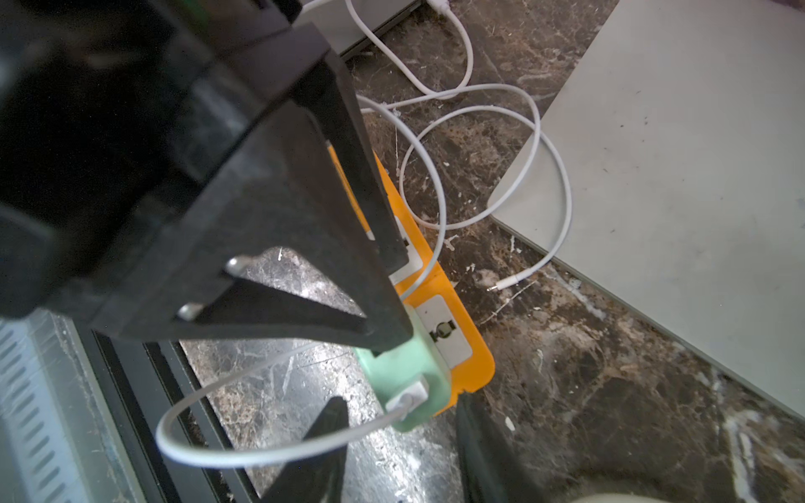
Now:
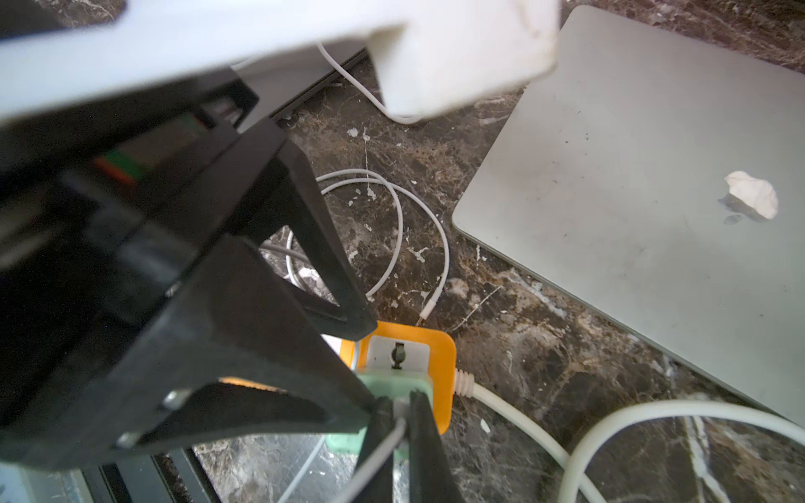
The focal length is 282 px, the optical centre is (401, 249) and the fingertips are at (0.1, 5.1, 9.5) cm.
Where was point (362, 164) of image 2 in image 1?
[391, 142]
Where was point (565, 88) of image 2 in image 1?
[624, 63]
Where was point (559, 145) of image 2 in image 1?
[612, 129]
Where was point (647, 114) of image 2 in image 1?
[721, 96]
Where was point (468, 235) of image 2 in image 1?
[503, 224]
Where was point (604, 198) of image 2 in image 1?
[661, 192]
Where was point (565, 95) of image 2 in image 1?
[624, 71]
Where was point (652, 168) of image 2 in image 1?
[721, 160]
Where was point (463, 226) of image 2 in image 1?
[498, 213]
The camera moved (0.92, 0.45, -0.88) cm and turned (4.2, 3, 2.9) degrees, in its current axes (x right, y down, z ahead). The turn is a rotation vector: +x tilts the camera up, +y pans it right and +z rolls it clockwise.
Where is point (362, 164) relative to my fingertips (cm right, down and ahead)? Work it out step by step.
In image 1: (391, 142)
Lens distortion: small
Corrected for the turn = (391, 142) rotated by (-4.2, -3, -2.9) degrees = (372, 166)
Parallax in x = 372 - 362 = 10 px
Pixels from centre = 372 - 401 = -29 px
Depth = (focal length * move right - pixels from centre * move ahead) / parallax = (282 * 0.92 - (-29) * (-0.88)) / 10 = (259.44 - 25.52) / 10 = 233.92 / 10 = 23.4 cm
Right of the camera ~ -3.2 cm
Down from the camera ~ -6.6 cm
From the fingertips = (right, down, depth) - fingertips = (-3.2, -6.6, 23.4) - (0.1, 5.1, 9.5) = (-3.3, -11.7, 13.9) cm
Between the fingers? no
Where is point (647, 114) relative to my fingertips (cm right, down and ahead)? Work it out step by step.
In image 1: (721, 96)
Lens distortion: small
Corrected for the turn = (721, 96) rotated by (-4.2, -3, -2.9) degrees = (672, 115)
Parallax in x = 672 - 647 = 25 px
Pixels from centre = 672 - 401 = 271 px
Depth = (focal length * move right - pixels from centre * move ahead) / parallax = (282 * 0.92 - 271 * (-0.88)) / 25 = (259.44 - (-238.48)) / 25 = 497.92 / 25 = 19.9 cm
Right of the camera ~ 17.5 cm
Down from the camera ~ -8.9 cm
From the fingertips = (right, down, depth) - fingertips = (17.5, -8.9, 19.9) - (0.1, 5.1, 9.5) = (17.4, -14.0, 10.4) cm
Between the fingers? no
